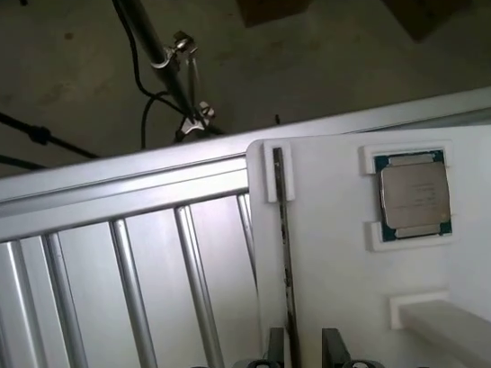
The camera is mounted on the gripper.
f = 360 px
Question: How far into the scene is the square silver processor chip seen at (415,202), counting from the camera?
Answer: 0.213 m

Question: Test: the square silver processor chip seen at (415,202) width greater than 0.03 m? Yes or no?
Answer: yes

